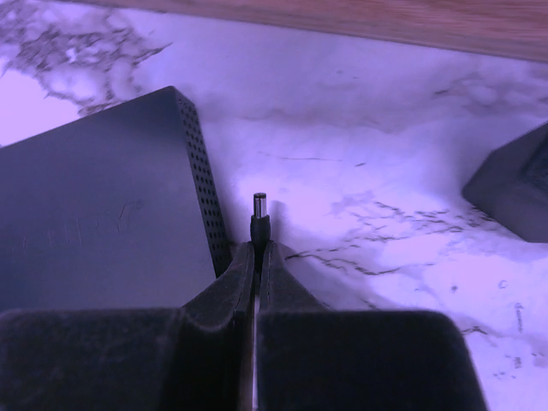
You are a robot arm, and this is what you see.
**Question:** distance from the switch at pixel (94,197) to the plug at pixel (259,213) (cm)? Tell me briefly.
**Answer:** roughly 7.0 cm

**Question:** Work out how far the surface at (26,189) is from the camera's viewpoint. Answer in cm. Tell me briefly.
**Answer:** About 14.7 cm.

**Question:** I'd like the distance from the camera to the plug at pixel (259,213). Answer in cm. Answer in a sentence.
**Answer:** It's about 14.1 cm away.

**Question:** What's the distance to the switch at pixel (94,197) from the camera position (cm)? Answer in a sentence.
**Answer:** The depth is 14.1 cm.

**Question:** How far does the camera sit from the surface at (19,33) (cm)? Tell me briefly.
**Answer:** Maybe 19.0 cm.

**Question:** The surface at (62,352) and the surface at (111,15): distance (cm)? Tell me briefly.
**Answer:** Estimated: 20.1 cm.

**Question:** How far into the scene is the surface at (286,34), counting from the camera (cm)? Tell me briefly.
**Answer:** Maybe 16.0 cm.

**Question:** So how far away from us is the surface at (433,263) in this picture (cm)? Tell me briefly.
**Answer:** Somewhere near 14.1 cm.

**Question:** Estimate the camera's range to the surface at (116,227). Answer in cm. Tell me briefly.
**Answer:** Roughly 13.8 cm from the viewpoint.

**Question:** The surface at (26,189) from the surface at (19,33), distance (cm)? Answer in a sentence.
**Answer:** They're about 10.7 cm apart.

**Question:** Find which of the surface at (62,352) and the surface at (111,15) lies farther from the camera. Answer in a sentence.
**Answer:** The surface at (111,15) is the more distant one.

